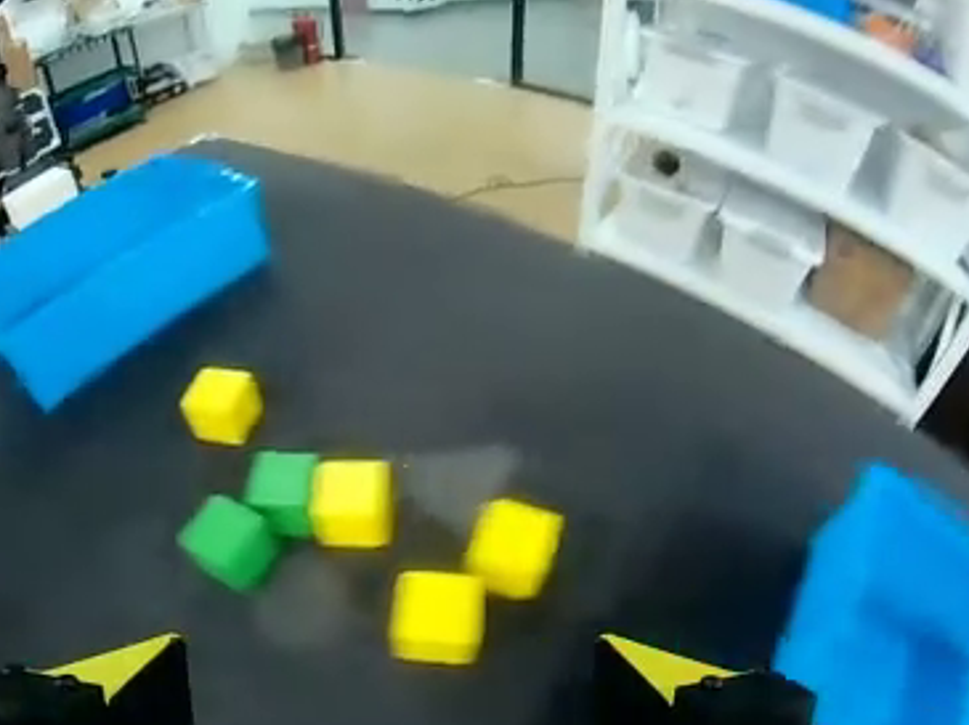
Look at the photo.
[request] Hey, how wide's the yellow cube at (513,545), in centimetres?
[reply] 3.7cm wide.
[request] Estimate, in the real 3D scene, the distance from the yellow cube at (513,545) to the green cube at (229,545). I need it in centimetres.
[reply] It's about 12.5cm.
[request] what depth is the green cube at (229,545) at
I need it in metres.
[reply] 0.240m or so.
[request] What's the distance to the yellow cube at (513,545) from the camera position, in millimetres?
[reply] I'd estimate 234mm.
